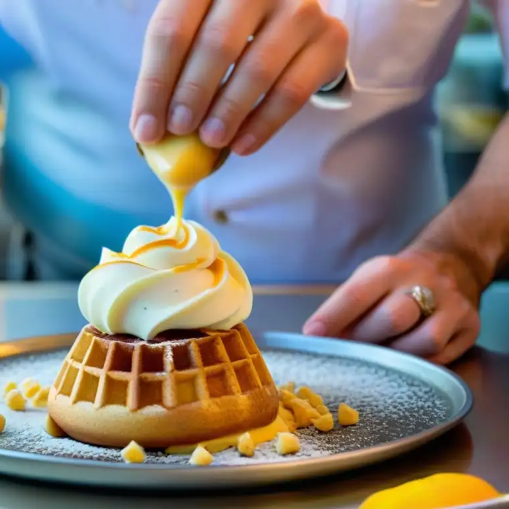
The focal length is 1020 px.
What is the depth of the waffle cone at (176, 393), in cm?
42.0
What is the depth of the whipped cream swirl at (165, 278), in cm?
44.7
